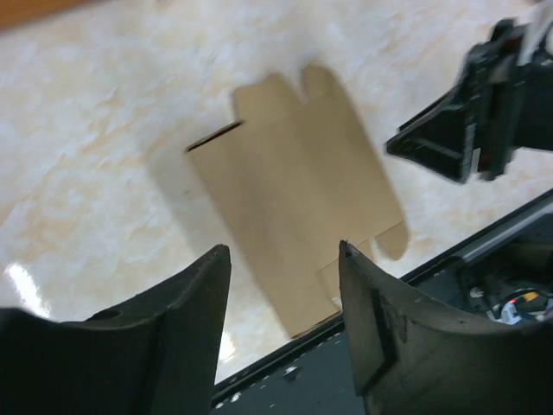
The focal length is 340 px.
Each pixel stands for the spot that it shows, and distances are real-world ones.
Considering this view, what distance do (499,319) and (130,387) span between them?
0.536 metres

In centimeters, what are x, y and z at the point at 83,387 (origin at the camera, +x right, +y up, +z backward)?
(-2.9, -2.7, -4.9)

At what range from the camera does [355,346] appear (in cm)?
11.6

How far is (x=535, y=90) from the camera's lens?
211 mm

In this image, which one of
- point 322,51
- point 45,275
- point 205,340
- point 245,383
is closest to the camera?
point 205,340

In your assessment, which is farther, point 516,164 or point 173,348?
point 516,164

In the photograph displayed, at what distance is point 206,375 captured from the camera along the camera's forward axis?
0.107 m

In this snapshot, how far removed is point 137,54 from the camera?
0.328 metres

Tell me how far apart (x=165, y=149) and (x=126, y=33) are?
4.60 inches

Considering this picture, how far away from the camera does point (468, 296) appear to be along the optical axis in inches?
17.42

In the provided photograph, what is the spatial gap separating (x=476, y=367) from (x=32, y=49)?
15.51 inches

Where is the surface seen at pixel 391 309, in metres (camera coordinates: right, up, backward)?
(0.026, -0.023, -0.078)

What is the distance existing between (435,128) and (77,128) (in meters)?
0.316

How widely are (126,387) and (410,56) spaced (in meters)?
0.468

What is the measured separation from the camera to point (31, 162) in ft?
0.990

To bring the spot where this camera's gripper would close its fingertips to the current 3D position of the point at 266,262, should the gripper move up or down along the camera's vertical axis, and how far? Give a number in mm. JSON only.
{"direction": "down", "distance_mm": 40}

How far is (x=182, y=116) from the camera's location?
1.119 feet

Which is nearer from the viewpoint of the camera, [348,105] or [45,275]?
[45,275]

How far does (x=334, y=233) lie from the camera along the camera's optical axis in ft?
1.286

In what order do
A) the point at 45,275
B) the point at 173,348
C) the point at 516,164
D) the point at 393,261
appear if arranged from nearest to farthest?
the point at 173,348
the point at 45,275
the point at 393,261
the point at 516,164

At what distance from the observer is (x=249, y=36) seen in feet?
1.185

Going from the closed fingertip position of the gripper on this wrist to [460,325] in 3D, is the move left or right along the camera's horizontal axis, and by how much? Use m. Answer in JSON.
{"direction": "right", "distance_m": 0.032}

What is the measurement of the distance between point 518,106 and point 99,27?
35.7 cm

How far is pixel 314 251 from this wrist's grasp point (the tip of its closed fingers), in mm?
241

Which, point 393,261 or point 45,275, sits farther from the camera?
point 393,261

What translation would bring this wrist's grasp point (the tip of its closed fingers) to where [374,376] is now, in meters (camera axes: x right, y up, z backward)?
(0.024, -0.026, 0.059)

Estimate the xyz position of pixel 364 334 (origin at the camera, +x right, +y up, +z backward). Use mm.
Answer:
(25, -38, -102)
